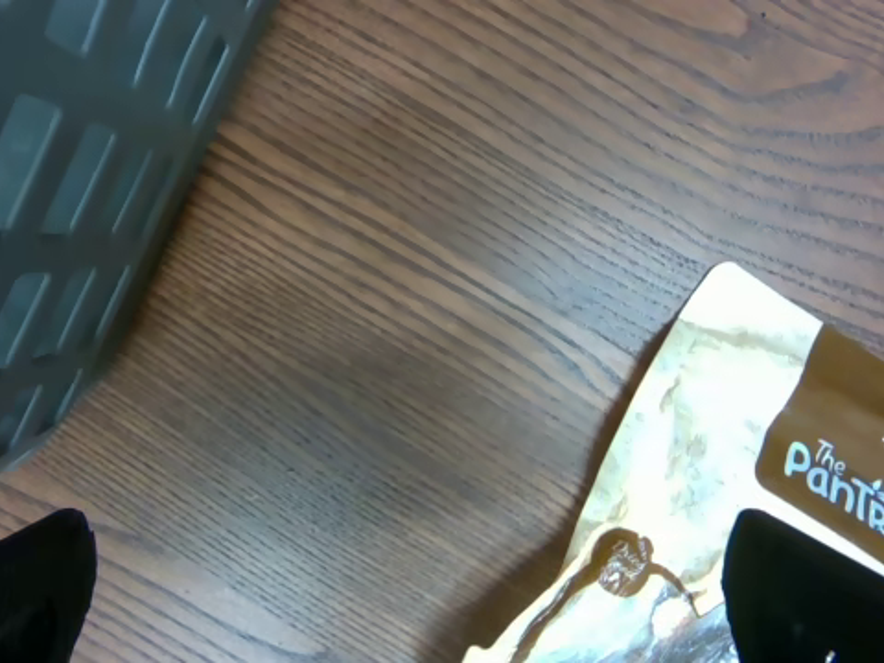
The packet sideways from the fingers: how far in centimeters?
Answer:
Just about 12.8 centimetres right.
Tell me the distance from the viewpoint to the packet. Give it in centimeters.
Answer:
That's 20.1 centimetres.
